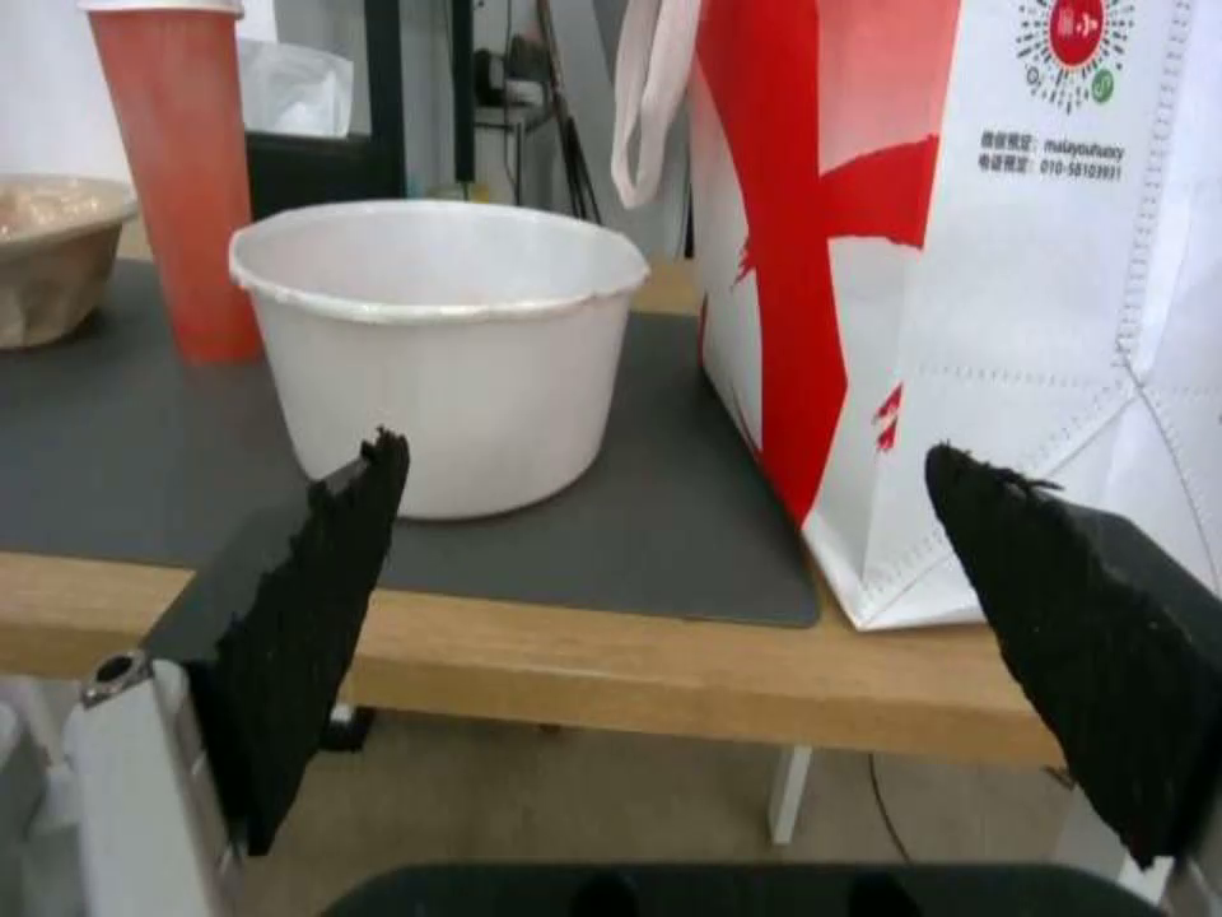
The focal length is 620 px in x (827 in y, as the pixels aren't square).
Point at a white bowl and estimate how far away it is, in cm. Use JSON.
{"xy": [460, 326], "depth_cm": 27.9}
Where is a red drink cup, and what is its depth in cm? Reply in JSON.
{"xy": [167, 52], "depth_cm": 37.7}
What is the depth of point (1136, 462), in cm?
27.0
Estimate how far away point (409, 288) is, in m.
0.46
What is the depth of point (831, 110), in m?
0.25
